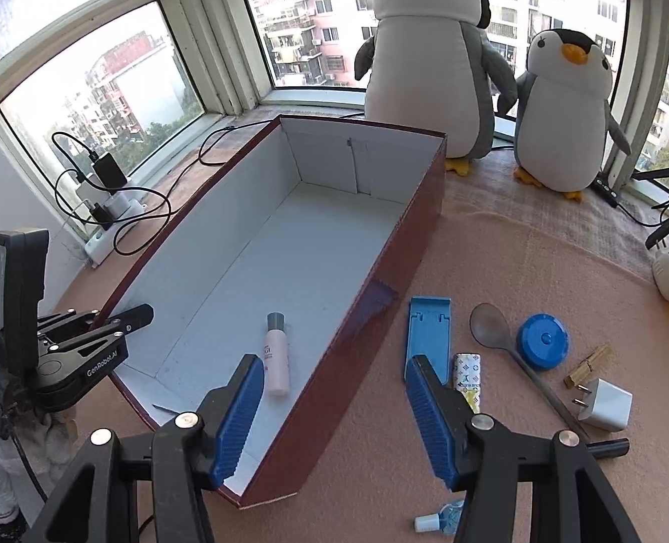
**Question:** Estimate the camera's range to the surface at (264,448). Tell me briefly.
**Answer:** 21.7 cm from the camera.

**Question:** How far do you reckon the surface at (215,168) is from the surface at (275,454)? Tell me briefly.
**Answer:** About 46.5 cm apart.

**Question:** Need depth of the surface at (275,454) from the camera. Answer in a sentence.
**Answer:** It's about 12.8 cm away.

**Question:** Find the depth of the surface at (142,437). Tell me briefly.
**Answer:** Roughly 6.6 cm from the viewpoint.

**Question:** How far do you reckon the surface at (264,448) is from the surface at (142,437)? Tell me briefly.
**Answer:** Around 17.9 cm, point to point.

**Question:** From the surface at (235,438), how far is the surface at (176,68)? Tell me briefly.
**Answer:** 68.5 cm or so.

**Question:** From where this photo was taken, how far away is the surface at (415,455)? Answer in a sentence.
**Answer:** That's 19.7 cm.

